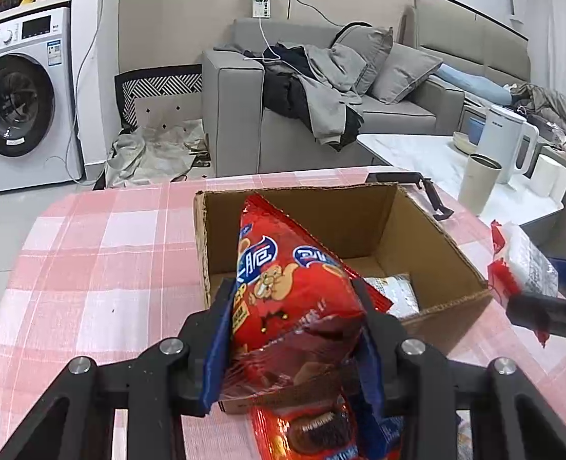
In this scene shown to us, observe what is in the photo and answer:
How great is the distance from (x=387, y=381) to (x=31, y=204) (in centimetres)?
207.0

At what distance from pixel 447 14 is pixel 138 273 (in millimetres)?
3266

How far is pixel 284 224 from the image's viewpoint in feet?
0.423

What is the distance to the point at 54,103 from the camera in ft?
4.392

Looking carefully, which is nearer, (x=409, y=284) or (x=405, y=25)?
(x=409, y=284)

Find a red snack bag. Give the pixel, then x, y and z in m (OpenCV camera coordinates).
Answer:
[287, 288], at (0.001, 0.018, 0.098)

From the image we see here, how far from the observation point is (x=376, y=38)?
5.538 ft

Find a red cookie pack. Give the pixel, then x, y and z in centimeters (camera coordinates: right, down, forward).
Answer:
(307, 437), at (1.9, 17.7, 22.7)

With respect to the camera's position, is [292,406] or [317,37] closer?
[292,406]

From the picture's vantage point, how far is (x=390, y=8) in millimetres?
2154

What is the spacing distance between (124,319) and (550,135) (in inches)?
75.33

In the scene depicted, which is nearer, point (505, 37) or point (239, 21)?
point (239, 21)

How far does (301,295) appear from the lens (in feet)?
0.309

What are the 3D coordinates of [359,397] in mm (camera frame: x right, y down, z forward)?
(69, 158, 260)

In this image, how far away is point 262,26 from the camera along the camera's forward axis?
1931 millimetres

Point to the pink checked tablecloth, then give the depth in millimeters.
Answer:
(97, 273), 396 millimeters

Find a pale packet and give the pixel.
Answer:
[392, 294]

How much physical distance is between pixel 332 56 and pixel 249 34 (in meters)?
0.638

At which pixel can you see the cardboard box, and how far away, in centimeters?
[451, 253], 30.3 centimeters

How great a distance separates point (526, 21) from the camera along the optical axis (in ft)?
8.312

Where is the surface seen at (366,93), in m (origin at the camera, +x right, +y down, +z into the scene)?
(0.568, -0.929, 1.974)

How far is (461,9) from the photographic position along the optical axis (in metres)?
2.208
